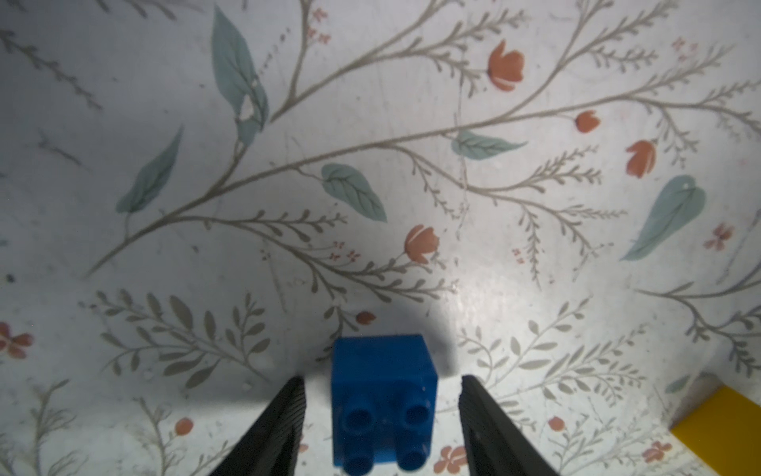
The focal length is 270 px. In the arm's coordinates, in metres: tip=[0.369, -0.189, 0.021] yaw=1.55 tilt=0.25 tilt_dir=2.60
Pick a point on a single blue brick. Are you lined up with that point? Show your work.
Single blue brick: at (383, 395)
Where the gripper would land: (379, 388)
Gap right in the image ≈ -0.001 m
Gap up in the image ≈ 0.009 m, after correcting for the viewing angle (in raw pixels, the point is below the landing spot)
Image right, in the arm's axes = (cos(yaw), sin(yaw)) = (cos(1.55), sin(1.55)) = (0.021, 1.000)
Image up, in the arm's axes = (-sin(yaw), cos(yaw)) = (-1.000, 0.021)
Move = gap right × image right + gap up × image up = -0.001 × (0.021, 1.000) + 0.009 × (-1.000, 0.021) = (-0.009, -0.001) m
Target = tip + move = (0.369, -0.189) + (-0.009, -0.001) = (0.360, -0.190) m
Length of the move = √((-0.009)² + (-0.001)²) = 0.009 m
Lined up (within 0.02 m)? 0.009 < 0.02, so yes
